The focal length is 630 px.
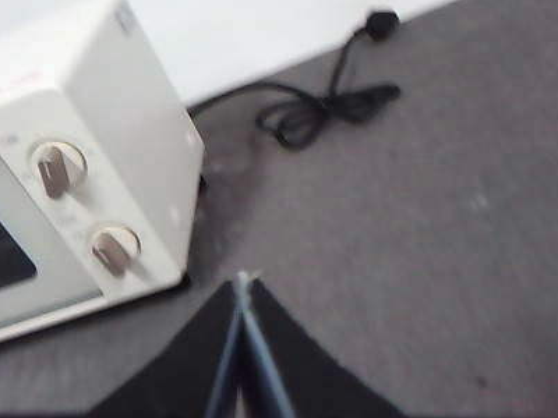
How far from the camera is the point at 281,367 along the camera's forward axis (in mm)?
93

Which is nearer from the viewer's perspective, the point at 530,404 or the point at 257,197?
the point at 530,404

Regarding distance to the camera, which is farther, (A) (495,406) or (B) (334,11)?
(B) (334,11)

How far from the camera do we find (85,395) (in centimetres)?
45.5

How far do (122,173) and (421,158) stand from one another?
0.823ft

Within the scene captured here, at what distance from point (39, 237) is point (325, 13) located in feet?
1.553

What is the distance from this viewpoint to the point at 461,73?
61.4 centimetres

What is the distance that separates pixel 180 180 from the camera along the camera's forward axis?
1.738 ft

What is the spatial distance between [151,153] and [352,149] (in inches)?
7.63

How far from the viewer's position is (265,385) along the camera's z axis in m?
0.095

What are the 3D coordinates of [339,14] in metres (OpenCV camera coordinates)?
(0.075, -0.240, 0.768)

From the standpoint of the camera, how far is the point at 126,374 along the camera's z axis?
45.6 cm

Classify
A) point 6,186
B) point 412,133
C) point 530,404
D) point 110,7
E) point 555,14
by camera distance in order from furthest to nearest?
point 555,14 > point 412,133 > point 110,7 > point 6,186 > point 530,404

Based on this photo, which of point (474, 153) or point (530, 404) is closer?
point (530, 404)

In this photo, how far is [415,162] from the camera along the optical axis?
20.81 inches

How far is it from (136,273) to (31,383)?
0.124 meters

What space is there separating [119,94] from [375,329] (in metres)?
0.248

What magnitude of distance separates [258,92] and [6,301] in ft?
1.298

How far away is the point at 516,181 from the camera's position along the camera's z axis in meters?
0.463

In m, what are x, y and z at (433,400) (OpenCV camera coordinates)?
(0.083, 0.103, 0.353)

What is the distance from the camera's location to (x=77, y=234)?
439 millimetres

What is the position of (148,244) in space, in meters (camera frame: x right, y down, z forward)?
(-0.094, 0.026, 0.450)

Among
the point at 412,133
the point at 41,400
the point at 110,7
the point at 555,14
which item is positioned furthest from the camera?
the point at 555,14
